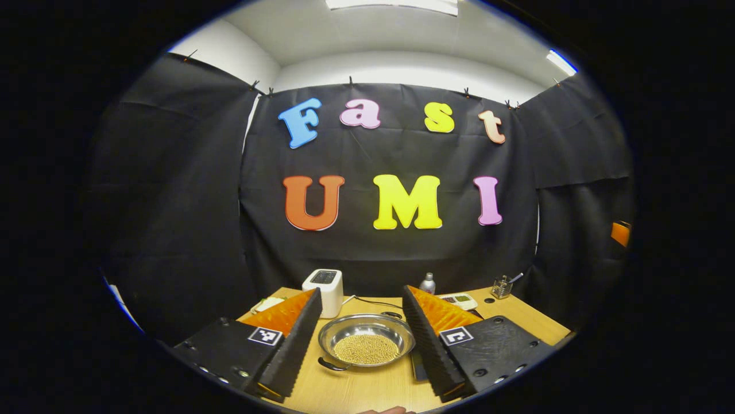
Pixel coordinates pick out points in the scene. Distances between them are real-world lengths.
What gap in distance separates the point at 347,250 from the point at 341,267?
10.9 centimetres

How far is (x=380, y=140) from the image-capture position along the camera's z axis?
0.95 meters

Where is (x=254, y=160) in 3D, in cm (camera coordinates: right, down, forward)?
(-67.5, -34.4, 92.6)

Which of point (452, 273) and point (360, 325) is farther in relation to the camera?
point (452, 273)

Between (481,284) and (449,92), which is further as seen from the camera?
(449,92)

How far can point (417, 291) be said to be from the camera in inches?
5.37

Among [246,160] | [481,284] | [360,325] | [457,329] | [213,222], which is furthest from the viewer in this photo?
[246,160]

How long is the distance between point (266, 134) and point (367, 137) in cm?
62.9

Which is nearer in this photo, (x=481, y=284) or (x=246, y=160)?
(x=481, y=284)

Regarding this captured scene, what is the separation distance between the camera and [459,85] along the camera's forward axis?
3.058 ft

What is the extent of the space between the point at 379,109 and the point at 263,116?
0.75 meters

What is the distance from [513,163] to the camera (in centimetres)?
82.1

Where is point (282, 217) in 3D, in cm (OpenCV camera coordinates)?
(-46.6, 4.3, 95.0)

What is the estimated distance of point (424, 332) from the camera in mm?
81

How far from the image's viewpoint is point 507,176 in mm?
820

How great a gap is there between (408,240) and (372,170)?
0.45m

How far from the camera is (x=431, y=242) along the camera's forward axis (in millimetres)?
869

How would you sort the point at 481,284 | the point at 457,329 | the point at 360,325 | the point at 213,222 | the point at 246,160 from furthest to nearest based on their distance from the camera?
the point at 246,160
the point at 481,284
the point at 213,222
the point at 360,325
the point at 457,329

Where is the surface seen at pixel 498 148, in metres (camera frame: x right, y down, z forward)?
(0.807, -0.435, 0.846)

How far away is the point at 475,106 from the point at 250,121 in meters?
1.51

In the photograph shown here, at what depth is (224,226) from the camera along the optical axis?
78.1 centimetres

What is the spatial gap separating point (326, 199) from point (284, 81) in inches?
51.57

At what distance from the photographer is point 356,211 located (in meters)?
0.93
